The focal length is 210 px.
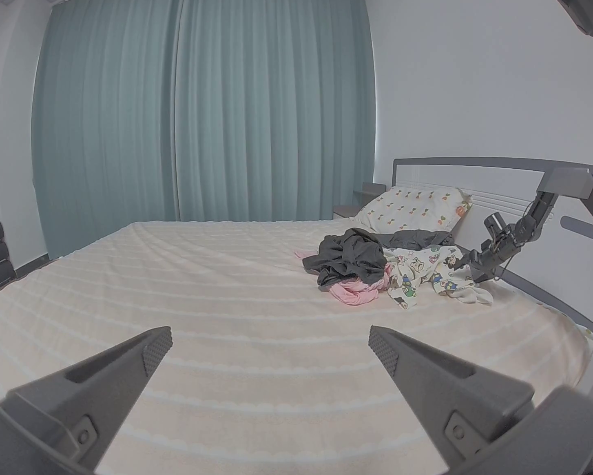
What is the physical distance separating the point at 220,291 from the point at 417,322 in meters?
0.54

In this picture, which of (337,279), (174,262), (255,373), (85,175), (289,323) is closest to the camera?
(255,373)

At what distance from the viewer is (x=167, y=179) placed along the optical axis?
1427mm

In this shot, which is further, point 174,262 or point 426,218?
point 426,218

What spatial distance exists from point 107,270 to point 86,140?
1.51 metres

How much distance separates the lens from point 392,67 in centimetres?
128.1

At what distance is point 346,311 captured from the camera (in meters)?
0.53

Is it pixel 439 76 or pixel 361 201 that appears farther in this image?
pixel 361 201

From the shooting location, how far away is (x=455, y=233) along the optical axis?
0.95 metres

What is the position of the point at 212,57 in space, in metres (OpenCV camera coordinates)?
(-0.616, -1.394, 1.219)

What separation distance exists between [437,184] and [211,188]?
5.048ft

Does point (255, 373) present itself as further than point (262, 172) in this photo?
No

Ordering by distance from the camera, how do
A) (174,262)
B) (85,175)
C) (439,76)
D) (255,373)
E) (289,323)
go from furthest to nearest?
(85,175), (439,76), (174,262), (289,323), (255,373)

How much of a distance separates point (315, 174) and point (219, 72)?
3.670 feet

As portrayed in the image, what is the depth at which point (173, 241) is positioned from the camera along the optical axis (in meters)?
0.98

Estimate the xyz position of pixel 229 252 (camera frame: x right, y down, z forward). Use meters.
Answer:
(-0.289, 0.067, 0.879)

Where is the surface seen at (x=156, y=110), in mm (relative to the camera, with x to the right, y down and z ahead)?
(-1062, -984, 1240)

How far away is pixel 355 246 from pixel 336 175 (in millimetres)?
1281

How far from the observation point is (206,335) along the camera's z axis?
41.4 centimetres

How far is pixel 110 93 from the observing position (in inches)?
42.69

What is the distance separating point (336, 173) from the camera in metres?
1.80

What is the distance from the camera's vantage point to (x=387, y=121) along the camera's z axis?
4.961 feet

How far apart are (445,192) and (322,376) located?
1.01m
